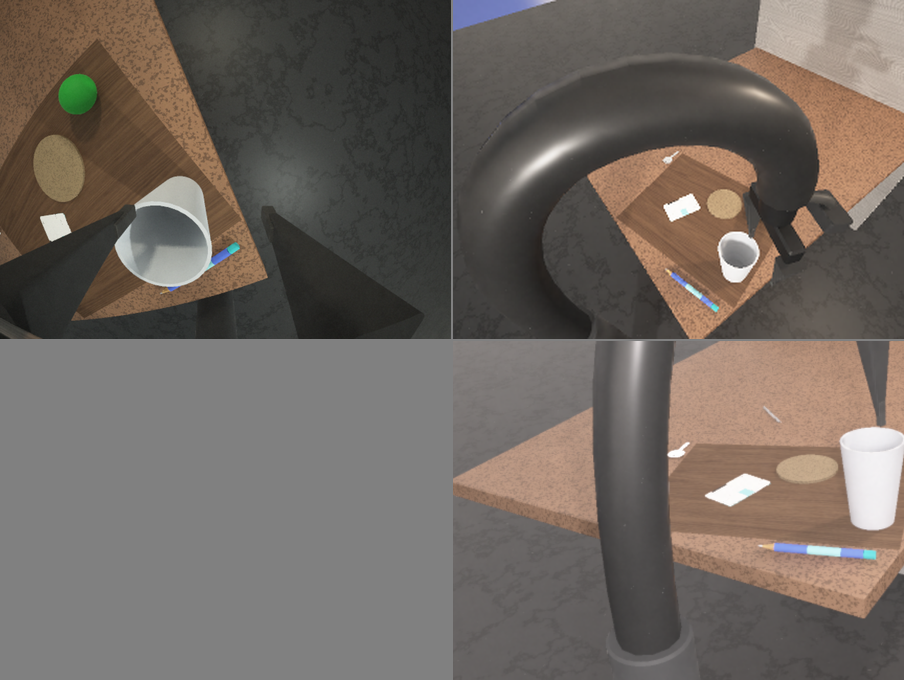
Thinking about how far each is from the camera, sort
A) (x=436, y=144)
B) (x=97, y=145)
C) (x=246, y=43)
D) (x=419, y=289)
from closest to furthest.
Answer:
1. (x=97, y=145)
2. (x=246, y=43)
3. (x=436, y=144)
4. (x=419, y=289)

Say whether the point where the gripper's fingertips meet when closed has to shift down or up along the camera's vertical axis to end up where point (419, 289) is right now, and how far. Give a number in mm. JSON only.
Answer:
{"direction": "down", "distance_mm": 905}

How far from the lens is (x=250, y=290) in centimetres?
107.7

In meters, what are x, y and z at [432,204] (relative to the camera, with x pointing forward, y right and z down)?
(1.031, 1.281, 0.220)

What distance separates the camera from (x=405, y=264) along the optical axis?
3.679 ft

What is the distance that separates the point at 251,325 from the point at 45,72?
1437mm

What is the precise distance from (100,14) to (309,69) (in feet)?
2.720

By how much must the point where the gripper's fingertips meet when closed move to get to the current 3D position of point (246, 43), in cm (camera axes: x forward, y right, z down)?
(66.5, 10.0, -51.6)

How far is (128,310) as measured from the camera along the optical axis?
12.31 inches

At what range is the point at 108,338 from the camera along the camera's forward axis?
1.169 meters

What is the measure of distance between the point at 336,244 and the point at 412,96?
0.852m

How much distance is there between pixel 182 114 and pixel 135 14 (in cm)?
13.8

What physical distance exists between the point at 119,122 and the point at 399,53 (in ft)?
4.095

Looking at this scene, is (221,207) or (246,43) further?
(246,43)

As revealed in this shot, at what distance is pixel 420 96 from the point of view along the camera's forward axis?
880 mm

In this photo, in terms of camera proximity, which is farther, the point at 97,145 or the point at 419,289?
the point at 419,289

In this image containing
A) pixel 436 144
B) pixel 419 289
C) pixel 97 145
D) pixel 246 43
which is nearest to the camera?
pixel 97 145

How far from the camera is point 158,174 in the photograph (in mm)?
263

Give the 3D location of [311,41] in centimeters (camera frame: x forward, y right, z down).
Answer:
(81.8, 35.5, -52.6)

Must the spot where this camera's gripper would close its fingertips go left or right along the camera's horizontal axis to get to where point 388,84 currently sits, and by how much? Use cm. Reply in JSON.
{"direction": "right", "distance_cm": 78.7}

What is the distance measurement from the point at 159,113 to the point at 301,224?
916 millimetres

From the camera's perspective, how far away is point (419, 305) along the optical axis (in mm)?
1267

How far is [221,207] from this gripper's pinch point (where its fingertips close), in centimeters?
12.5

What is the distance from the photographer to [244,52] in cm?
82.5

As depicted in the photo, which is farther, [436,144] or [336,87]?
[436,144]

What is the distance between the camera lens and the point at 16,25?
201mm

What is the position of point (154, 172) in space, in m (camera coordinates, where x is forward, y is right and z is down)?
(0.262, -0.083, 0.003)
